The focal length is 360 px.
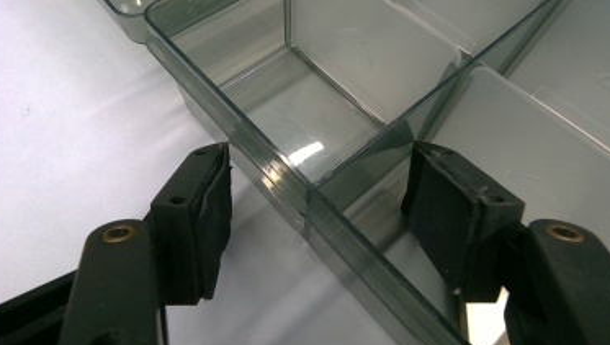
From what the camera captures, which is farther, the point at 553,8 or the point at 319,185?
the point at 553,8

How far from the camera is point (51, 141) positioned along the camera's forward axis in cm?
11.7

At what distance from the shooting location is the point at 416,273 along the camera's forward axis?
0.10 metres

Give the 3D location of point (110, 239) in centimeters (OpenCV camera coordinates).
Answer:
(-3.2, 1.1, 5.8)

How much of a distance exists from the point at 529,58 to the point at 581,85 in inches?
0.70

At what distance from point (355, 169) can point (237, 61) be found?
0.08 m

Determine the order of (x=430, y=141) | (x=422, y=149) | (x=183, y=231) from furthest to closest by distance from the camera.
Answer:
(x=430, y=141)
(x=422, y=149)
(x=183, y=231)

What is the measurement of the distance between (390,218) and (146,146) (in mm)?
83

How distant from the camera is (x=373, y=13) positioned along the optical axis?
94 mm

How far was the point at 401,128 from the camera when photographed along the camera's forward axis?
8.0 centimetres

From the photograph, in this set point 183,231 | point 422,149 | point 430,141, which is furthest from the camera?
point 430,141

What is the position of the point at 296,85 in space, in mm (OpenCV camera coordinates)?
(-3, -32, 130)

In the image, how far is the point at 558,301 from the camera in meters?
0.05

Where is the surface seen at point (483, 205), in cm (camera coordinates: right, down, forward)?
(3.2, 0.6, 6.4)

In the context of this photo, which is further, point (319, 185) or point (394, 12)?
point (394, 12)

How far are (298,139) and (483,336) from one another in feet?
0.26

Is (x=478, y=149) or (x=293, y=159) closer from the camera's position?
(x=478, y=149)

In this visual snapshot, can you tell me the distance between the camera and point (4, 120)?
4.74 inches

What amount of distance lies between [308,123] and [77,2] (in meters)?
0.12

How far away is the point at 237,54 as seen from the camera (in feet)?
0.44

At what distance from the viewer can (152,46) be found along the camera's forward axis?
0.09m

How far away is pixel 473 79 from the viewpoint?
8.3 cm

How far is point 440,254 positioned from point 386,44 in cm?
5.7
